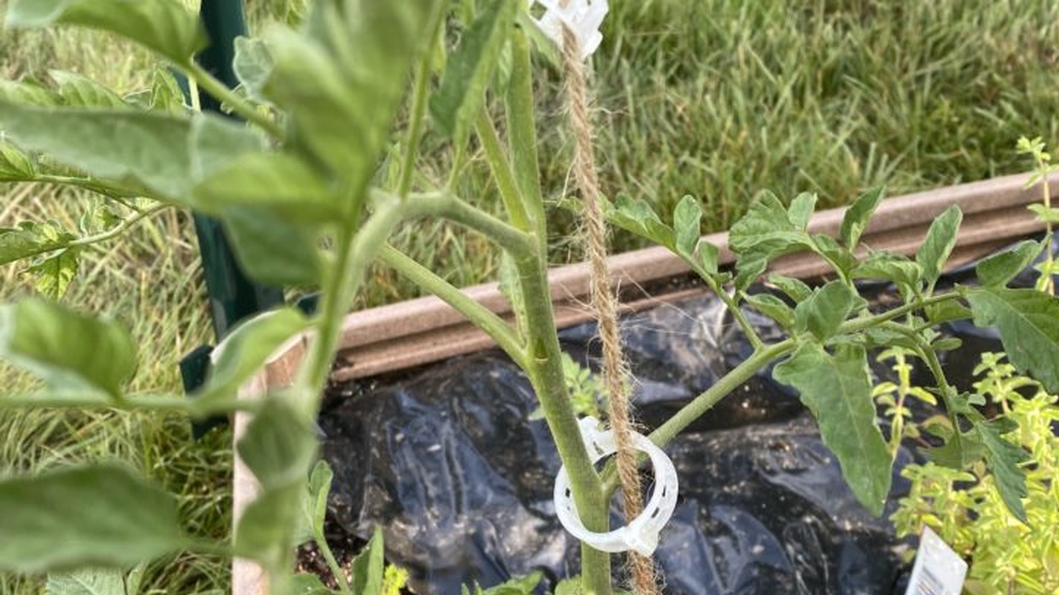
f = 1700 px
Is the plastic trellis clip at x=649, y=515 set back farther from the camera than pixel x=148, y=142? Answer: Yep
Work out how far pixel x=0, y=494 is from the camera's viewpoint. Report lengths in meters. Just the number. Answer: 0.24
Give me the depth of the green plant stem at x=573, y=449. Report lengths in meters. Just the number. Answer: 0.38
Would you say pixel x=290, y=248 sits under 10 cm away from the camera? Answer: Nope
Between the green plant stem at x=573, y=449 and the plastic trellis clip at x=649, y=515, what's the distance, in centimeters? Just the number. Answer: 2
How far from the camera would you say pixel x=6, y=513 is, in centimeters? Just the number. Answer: 24
